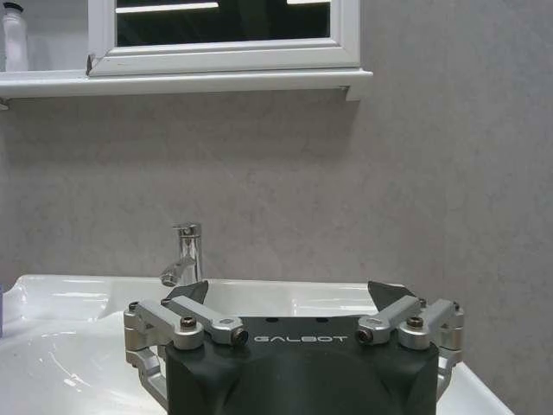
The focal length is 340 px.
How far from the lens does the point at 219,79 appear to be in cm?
57.1

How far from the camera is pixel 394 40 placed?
0.66 m

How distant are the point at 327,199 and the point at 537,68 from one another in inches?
18.24

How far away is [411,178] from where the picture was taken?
658mm

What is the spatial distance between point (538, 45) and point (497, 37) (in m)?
0.07

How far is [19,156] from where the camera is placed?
73.6 cm

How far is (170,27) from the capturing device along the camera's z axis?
2.013 ft

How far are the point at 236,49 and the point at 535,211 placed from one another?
24.79 inches

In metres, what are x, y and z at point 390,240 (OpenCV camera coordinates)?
(0.233, 0.061, 0.665)

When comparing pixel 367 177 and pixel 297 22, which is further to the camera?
pixel 367 177

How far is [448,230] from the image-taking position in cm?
65.4

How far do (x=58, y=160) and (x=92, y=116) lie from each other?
12.2 cm

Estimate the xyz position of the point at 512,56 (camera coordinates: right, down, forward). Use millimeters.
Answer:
(457, -292, 635)

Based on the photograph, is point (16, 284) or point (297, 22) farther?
point (16, 284)

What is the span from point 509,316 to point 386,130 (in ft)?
1.41

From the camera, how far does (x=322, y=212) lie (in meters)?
0.68

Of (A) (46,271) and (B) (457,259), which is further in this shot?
(A) (46,271)

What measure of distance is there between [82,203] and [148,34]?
37.5 cm

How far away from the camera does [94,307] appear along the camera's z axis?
66.6cm

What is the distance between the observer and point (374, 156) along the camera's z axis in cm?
66.4

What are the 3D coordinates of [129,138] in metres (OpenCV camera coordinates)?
(-0.302, -0.150, 0.709)
